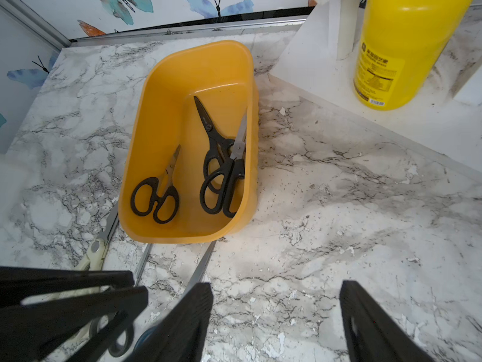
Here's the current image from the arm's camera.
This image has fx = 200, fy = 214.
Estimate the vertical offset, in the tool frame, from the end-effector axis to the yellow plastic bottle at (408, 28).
4.5 inches up
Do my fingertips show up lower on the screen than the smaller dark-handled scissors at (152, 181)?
yes
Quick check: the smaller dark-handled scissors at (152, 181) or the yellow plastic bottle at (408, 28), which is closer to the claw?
yellow plastic bottle
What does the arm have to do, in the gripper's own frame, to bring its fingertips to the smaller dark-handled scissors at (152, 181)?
6.1 inches to the left, 1.3 inches down and 6.8 inches forward
